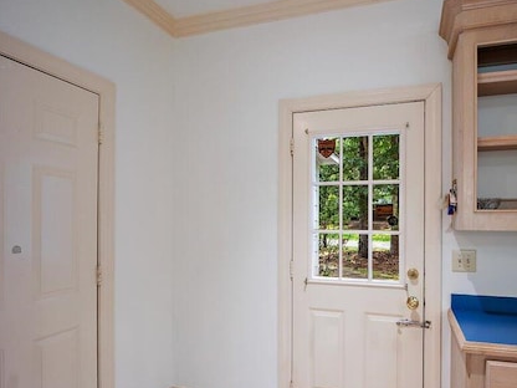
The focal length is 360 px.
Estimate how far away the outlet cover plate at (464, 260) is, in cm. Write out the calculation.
Endpoints: (452, 260), (476, 260)
True size: about 13.3 cm
Size in pixels = 476 - 452 = 24 px
Distance from the camera = focal length * true size / size in pixels = 360 * 13.3 / 24 = 199.5 cm
